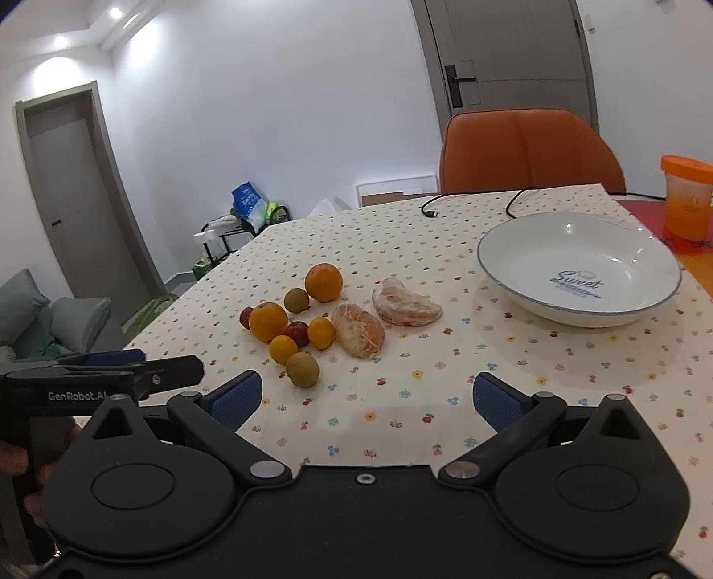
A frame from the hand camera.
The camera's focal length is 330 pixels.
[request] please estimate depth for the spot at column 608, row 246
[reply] 28.8cm
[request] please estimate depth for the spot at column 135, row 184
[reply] 212.8cm
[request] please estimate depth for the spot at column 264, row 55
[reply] 148.6cm
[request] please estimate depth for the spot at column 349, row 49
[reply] 140.3cm
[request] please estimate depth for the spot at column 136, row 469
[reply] 4.7cm
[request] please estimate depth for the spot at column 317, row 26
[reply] 135.0cm
